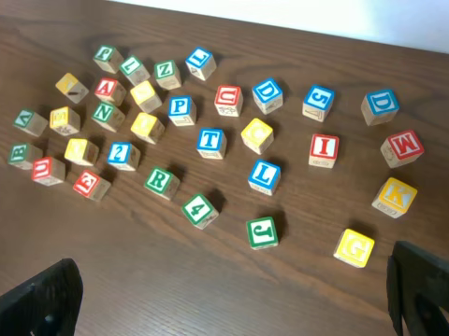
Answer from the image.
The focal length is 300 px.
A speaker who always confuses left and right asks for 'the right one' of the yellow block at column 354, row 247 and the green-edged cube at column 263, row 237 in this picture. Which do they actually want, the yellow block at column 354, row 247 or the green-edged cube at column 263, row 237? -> the green-edged cube
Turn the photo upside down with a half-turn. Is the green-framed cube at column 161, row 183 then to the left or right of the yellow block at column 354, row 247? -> right
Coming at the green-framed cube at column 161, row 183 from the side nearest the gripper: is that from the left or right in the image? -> right
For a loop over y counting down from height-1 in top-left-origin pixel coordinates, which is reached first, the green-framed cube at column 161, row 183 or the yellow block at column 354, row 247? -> the yellow block
